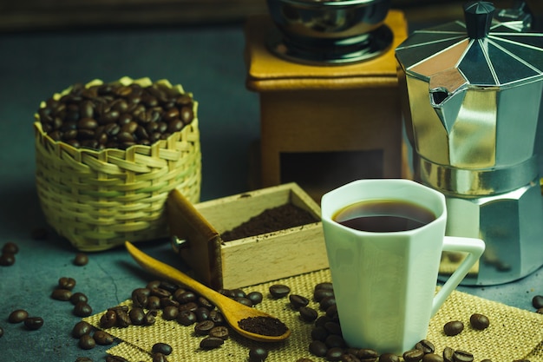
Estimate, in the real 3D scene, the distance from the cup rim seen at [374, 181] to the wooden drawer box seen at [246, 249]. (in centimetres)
approx. 10.8 cm
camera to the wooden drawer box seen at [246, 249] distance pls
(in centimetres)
approx. 79.1 cm
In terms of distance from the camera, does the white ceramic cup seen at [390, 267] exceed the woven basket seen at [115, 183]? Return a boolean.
false
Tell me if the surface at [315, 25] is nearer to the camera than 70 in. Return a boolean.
true
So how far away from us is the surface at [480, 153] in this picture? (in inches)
approx. 29.7 in
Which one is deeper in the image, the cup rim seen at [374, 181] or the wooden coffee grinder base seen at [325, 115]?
the wooden coffee grinder base
